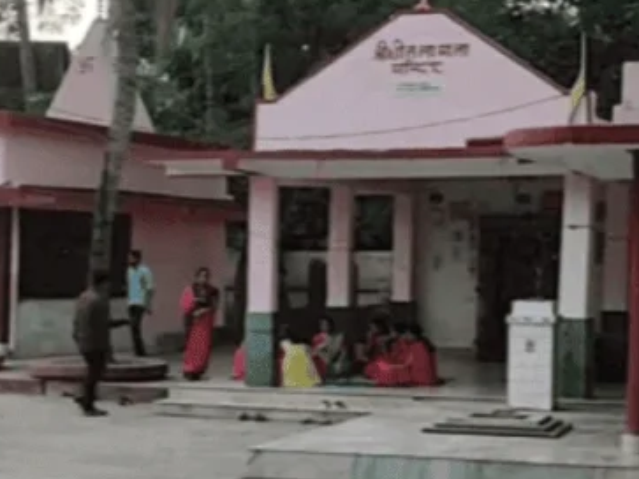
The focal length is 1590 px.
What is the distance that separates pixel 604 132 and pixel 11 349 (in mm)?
12194

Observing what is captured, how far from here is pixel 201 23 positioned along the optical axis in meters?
27.3

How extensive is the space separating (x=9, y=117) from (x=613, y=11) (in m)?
9.81

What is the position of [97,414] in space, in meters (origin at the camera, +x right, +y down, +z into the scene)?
(-2.44, 1.93, 17.43)

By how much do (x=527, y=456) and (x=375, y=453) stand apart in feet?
3.95

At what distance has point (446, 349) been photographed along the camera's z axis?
23153mm

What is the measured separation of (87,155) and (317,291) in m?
4.65

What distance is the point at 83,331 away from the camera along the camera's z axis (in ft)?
56.0

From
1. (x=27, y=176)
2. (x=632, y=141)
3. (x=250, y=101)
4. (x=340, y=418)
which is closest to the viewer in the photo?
(x=632, y=141)

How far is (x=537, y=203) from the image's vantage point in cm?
2199

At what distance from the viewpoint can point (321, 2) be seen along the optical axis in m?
26.0

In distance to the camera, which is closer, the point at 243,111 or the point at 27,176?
the point at 27,176

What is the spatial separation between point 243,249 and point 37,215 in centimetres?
813

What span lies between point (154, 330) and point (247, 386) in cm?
729

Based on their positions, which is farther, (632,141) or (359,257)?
(359,257)

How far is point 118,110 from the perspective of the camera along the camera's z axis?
67.2ft

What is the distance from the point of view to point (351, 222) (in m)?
20.4

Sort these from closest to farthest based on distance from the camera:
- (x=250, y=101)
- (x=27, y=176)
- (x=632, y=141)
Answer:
(x=632, y=141), (x=27, y=176), (x=250, y=101)

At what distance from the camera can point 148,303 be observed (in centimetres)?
2407

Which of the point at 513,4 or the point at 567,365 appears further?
the point at 513,4

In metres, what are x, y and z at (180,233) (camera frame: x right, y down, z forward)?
(-2.39, -0.11, 27.34)

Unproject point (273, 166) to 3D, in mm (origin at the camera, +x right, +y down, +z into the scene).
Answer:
(-541, -858, 18773)

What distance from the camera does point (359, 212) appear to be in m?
29.2
